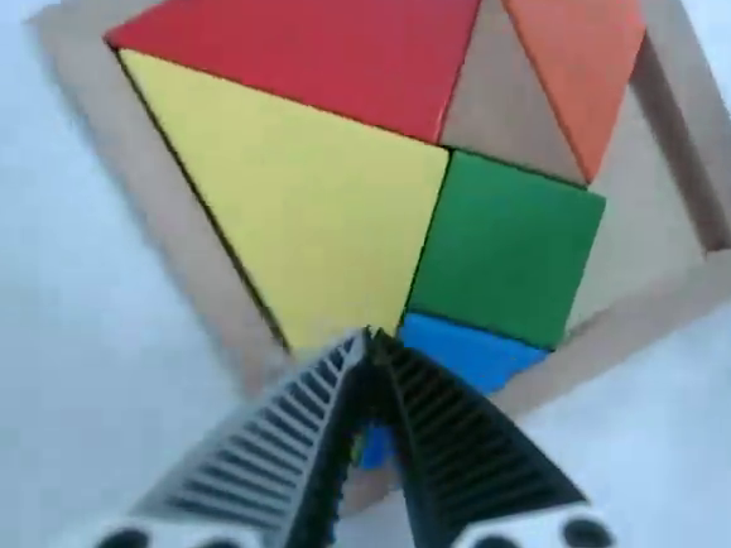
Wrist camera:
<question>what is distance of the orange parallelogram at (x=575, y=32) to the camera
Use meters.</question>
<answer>0.11 m</answer>
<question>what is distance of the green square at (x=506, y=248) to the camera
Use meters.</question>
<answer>0.12 m</answer>
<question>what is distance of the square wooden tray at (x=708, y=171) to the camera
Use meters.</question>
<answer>0.12 m</answer>
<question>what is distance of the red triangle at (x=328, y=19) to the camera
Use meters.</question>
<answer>0.11 m</answer>
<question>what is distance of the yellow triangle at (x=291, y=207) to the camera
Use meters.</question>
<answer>0.11 m</answer>
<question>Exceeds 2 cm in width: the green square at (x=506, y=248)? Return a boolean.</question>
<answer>True</answer>
